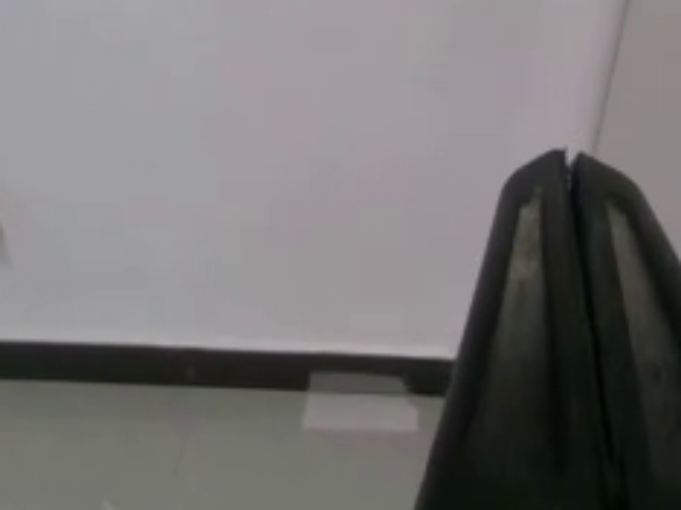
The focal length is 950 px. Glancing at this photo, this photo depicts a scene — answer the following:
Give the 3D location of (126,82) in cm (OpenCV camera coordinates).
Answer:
(-18.1, -15.0, 85.1)

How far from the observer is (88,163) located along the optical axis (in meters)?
0.931

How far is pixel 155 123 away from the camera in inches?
34.78

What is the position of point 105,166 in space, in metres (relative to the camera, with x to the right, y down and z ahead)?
(-0.216, -0.085, 0.932)

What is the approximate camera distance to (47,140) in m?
0.913

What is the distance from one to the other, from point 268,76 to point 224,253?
245 millimetres

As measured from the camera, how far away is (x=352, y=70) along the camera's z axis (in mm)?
812

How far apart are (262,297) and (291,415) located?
7.11 inches

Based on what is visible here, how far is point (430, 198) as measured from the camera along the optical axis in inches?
36.16

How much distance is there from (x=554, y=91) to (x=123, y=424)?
66.6 centimetres

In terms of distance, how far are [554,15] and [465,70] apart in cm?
9.2

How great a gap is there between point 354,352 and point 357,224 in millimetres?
221

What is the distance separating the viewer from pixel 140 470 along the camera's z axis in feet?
3.726

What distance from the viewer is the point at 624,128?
712mm

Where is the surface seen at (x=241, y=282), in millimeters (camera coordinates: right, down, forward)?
(-102, 28, 1049)

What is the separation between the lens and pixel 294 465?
1.130m

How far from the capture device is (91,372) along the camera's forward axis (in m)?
1.185
